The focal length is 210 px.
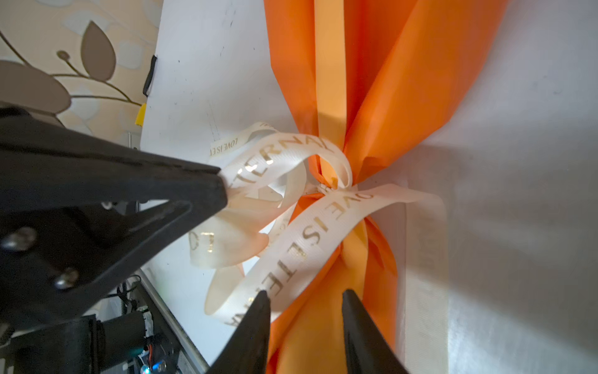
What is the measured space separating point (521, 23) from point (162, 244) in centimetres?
21.7

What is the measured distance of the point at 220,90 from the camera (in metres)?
0.306

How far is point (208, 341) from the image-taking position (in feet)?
0.898

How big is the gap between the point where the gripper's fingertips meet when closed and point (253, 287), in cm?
2.3

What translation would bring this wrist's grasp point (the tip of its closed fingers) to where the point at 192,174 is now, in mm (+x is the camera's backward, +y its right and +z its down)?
(6, -47, -54)

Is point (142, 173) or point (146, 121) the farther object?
point (146, 121)

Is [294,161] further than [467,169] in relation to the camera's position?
No

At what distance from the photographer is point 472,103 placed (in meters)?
0.127

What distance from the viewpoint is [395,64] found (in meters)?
0.093

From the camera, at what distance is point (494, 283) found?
11.8 centimetres

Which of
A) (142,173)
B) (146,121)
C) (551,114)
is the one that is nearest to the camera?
(142,173)

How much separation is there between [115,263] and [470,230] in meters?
0.182

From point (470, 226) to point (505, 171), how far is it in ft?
0.112

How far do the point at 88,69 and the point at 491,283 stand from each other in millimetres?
742

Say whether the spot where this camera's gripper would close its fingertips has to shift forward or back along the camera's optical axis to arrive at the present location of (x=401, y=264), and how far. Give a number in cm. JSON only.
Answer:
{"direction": "forward", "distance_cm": 5.2}

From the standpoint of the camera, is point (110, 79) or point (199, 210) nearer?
point (199, 210)

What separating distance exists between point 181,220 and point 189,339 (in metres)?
0.311

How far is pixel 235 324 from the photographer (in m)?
0.099

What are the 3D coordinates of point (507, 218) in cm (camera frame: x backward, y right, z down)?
(-11.6, 11.3, 1.9)

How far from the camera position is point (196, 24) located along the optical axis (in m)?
0.376

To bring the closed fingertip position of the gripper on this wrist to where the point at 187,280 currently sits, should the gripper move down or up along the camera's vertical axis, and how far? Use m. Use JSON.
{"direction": "down", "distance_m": 0.090}

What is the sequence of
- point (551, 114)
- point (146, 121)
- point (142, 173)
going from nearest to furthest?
1. point (142, 173)
2. point (551, 114)
3. point (146, 121)

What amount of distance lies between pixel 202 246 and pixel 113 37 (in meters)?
0.649

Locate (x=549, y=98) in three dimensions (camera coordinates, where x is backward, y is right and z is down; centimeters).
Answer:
(-10.9, 12.8, -4.1)

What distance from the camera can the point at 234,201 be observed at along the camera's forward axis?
10.9 centimetres

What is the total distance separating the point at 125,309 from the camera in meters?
0.401

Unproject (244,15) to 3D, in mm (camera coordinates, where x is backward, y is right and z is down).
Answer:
(-286, -83, -213)
